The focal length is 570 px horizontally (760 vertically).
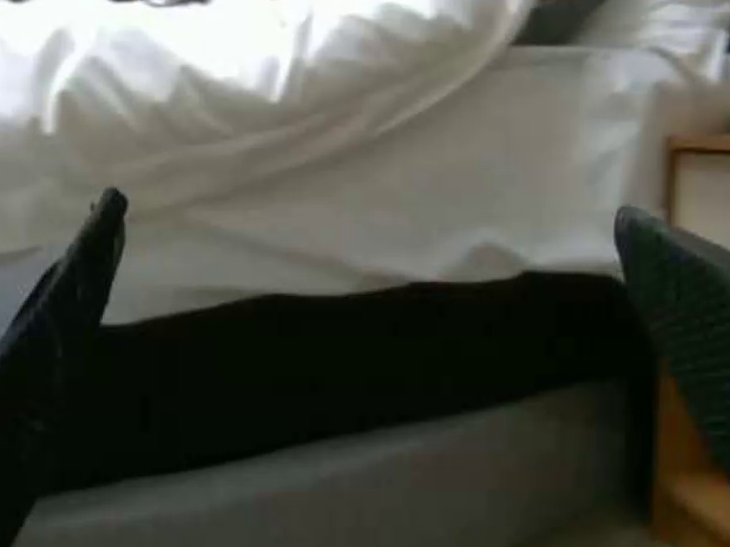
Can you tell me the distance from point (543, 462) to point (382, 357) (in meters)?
0.275

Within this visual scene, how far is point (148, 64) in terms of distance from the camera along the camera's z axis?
47.1 cm

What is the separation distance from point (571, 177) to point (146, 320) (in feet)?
1.640

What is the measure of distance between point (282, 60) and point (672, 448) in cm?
66.9

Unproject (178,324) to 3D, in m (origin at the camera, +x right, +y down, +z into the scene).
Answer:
(-0.182, 0.038, 0.550)

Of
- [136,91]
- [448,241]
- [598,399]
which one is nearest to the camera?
[136,91]

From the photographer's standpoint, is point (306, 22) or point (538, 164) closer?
point (306, 22)

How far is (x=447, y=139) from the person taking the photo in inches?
24.46

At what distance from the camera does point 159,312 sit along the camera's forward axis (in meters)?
0.530

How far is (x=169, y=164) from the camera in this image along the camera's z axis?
0.485 meters

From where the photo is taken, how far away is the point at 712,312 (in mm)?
99

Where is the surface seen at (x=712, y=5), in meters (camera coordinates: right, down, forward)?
(0.495, -0.288, 0.831)

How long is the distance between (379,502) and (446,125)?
1.041 ft

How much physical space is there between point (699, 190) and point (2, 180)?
0.758m

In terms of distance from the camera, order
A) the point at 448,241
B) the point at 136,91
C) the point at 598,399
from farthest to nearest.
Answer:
the point at 598,399, the point at 448,241, the point at 136,91

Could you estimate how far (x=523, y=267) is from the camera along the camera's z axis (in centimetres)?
67.4

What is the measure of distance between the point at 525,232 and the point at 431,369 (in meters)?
0.161

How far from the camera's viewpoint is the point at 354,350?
633mm

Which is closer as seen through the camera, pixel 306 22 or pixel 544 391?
pixel 306 22

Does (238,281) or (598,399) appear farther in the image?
(598,399)

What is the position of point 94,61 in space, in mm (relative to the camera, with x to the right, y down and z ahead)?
(-227, -133, 461)

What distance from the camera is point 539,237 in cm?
68.2

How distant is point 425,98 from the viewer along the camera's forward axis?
592 mm
